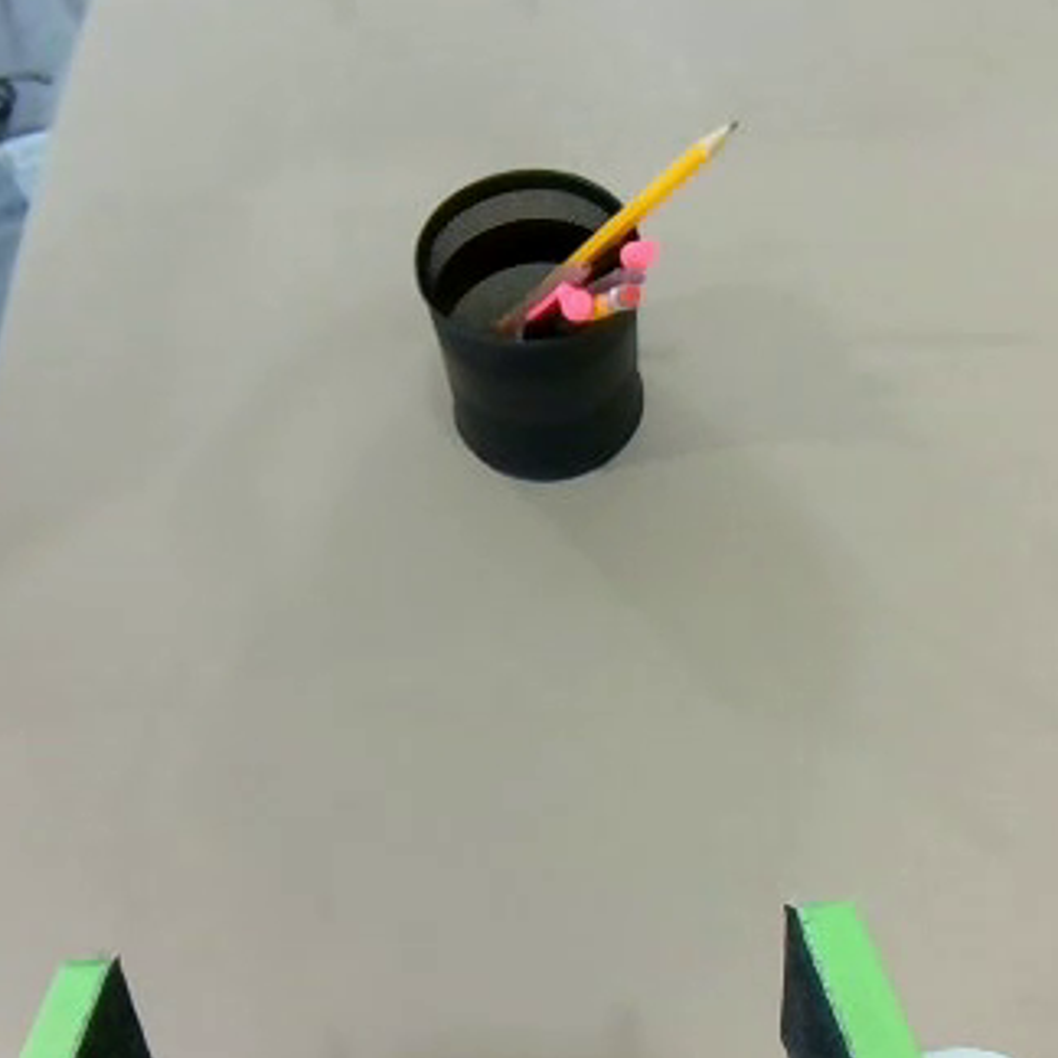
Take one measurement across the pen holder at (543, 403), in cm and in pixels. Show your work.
True span ≈ 12.5 cm
Edges: (508, 175), (553, 479)
Apparent span = √((553 - 508)² + (479 - 175)²) = 307 px
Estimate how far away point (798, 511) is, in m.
0.470
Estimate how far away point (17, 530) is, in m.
0.528
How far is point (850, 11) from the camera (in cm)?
56.9
